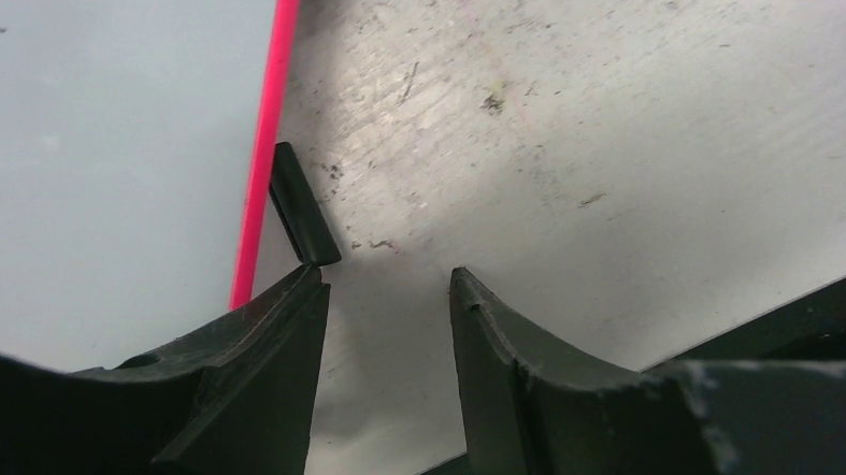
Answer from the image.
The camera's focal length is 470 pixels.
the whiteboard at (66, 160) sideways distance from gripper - 0.076 meters to the left
